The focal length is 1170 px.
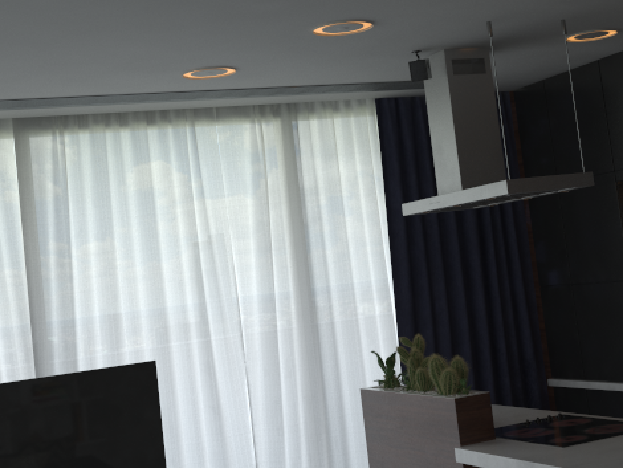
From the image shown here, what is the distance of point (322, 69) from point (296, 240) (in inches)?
52.7

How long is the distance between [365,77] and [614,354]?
210 cm

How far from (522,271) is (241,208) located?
1838 mm

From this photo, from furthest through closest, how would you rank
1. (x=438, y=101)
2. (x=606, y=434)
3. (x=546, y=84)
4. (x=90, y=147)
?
(x=546, y=84) > (x=90, y=147) > (x=438, y=101) > (x=606, y=434)

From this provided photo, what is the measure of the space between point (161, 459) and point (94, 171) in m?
1.91

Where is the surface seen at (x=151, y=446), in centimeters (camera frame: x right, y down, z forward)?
(-66, 88, 503)

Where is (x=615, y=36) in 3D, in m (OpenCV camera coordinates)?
(1.51, -0.98, 5.68)

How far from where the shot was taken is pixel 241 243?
6.62 metres

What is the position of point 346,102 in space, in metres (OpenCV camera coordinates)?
(0.21, -0.78, 6.91)

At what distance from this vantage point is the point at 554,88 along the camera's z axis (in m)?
6.77

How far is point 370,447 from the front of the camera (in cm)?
598

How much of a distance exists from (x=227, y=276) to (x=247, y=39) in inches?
81.5

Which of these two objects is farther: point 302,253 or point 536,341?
point 536,341

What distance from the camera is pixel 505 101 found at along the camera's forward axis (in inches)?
286

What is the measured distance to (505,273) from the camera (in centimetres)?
714

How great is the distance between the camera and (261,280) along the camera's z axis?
665 cm

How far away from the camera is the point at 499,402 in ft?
23.4

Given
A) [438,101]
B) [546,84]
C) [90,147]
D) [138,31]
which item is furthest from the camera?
[546,84]

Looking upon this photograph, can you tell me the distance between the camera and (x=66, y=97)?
5699 millimetres

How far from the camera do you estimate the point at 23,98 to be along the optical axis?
562 cm

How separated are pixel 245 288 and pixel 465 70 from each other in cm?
178

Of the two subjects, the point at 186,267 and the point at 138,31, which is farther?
the point at 186,267
